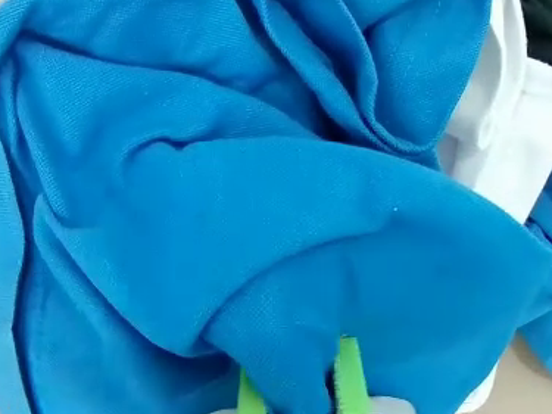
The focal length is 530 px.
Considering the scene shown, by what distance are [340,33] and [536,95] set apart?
98mm

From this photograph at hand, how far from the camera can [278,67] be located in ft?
0.45

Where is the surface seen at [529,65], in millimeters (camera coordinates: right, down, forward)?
(99, -56, 189)

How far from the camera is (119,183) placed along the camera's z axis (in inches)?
4.87

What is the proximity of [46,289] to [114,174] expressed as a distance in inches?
1.46

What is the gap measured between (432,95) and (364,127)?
0.076 ft

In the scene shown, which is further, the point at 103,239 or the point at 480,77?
the point at 480,77

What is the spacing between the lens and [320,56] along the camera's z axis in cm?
13.9

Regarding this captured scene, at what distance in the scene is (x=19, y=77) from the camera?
0.381 ft

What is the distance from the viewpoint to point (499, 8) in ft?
0.55

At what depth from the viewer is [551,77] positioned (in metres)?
0.19

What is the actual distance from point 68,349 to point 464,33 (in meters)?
0.14

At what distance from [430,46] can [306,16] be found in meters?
0.04

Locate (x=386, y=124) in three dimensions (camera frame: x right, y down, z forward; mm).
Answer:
(31, -23, 148)

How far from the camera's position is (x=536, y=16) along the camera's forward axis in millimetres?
211

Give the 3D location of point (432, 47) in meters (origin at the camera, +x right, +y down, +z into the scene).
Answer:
(0.044, -0.046, 0.145)

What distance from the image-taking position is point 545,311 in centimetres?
23.9

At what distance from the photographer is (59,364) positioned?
5.12 inches
